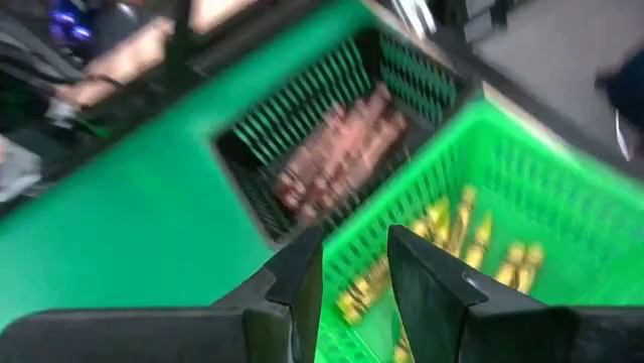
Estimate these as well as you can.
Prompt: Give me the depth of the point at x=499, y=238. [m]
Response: 0.198m

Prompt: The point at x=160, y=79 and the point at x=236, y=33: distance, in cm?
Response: 9.4cm

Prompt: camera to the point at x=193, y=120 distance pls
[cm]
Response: 35.0cm

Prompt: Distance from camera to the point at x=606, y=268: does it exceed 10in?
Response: nope

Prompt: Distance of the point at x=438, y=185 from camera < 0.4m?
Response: yep

